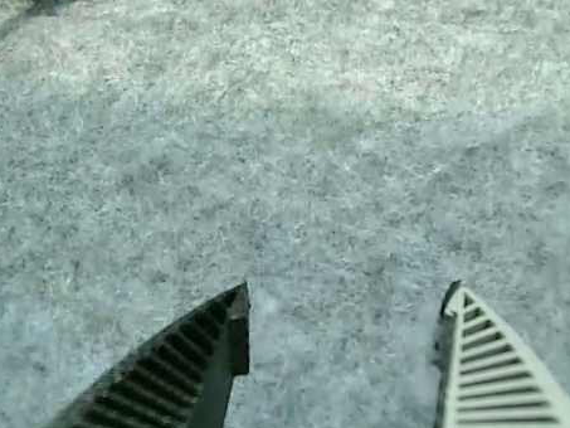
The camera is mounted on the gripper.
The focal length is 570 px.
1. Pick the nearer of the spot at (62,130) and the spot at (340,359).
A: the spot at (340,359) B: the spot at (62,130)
A: the spot at (340,359)
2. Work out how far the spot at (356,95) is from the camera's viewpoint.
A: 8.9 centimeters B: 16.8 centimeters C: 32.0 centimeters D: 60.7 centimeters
B: 16.8 centimeters
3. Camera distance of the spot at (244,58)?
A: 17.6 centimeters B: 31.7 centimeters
A: 17.6 centimeters
